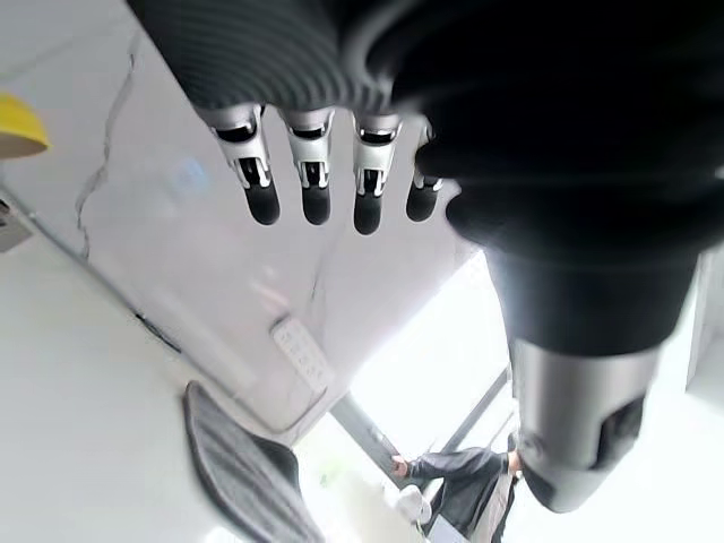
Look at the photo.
Q: Depth difference? the spot at [93, 154] vs. the spot at [472, 229]. Don't use digits.
A: forty-nine centimetres
Q: How far from the camera would you say the spot at [191, 505] is? Don't use digits.
A: twenty-three centimetres
Q: Which one is less deep in the scene, the spot at [369, 194] or the spot at [535, 214]?
A: the spot at [535, 214]
Q: Tell me the distance between the camera and the spot at [344, 371]. Don't use digits.
A: ninety-four centimetres
Q: What's the depth of the spot at [216, 213] in this frame? Don't use digits.
A: sixty-eight centimetres
Q: Estimate the true distance between the spot at [191, 505] and the spot at [93, 154]. Don't use digits.
A: fifty-seven centimetres
